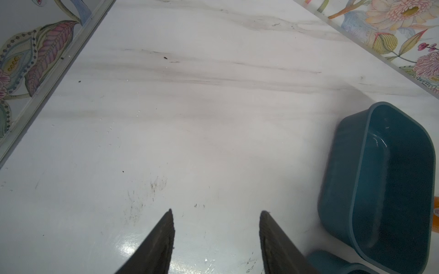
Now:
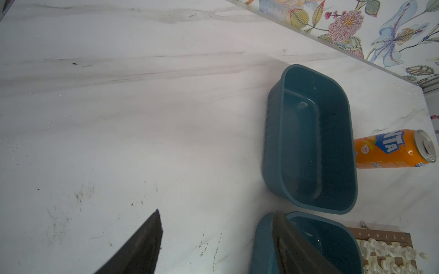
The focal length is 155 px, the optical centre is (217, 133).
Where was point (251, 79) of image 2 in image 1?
[322, 104]
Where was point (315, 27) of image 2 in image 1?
[400, 56]
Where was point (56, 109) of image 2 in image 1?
[145, 99]
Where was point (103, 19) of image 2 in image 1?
[195, 17]
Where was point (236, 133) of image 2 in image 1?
[299, 159]
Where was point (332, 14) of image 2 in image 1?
[428, 46]
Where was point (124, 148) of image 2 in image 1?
[196, 150]
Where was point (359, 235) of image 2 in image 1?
out of view
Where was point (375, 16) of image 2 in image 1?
out of view
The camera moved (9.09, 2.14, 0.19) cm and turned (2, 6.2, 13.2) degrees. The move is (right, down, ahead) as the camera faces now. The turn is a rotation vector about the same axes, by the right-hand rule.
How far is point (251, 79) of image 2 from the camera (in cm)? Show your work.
In image 1: (322, 104)
Lens distortion: small
Without the rotation = (322, 104) rotated by (-2, -6.2, -13.2) degrees = (291, 91)
Shift in x = 291 - 251 = 40 px
Pixels from centre = 291 - 217 = 74 px
Depth = (focal length · move right - pixels from centre · move ahead) / shift = (155 · 9.09 - 74 · 0.19) / 40 = (1408.95 - 14.06) / 40 = 1394.89 / 40 = 34.9 cm
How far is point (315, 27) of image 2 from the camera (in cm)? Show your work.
In image 1: (400, 56)
Lens distortion: small, but non-square pixels can throw off triangulation
Depth ≈ 46.5 cm
